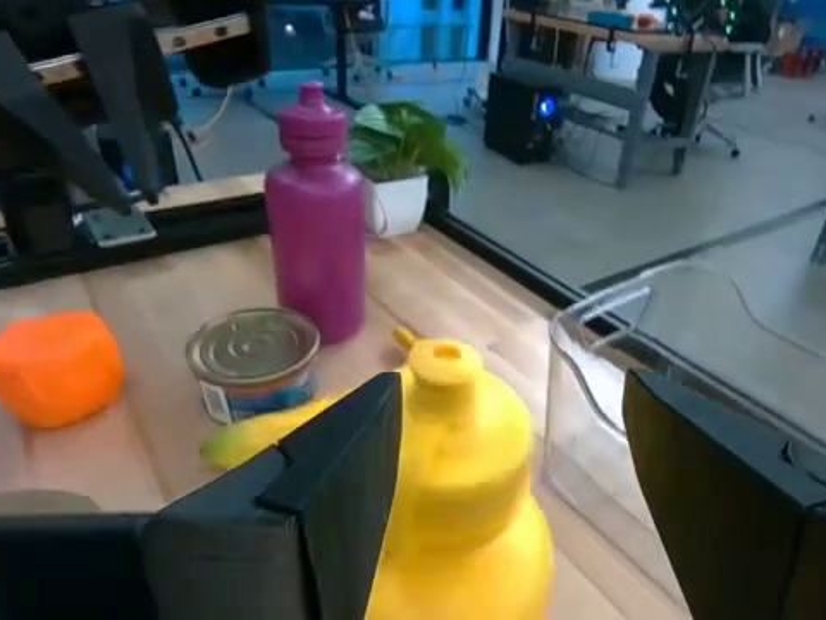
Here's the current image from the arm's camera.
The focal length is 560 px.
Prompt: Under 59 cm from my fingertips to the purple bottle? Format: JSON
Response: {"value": true}

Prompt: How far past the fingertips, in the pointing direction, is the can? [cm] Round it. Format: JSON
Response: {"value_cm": 24}

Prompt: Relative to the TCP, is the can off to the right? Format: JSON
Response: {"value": false}

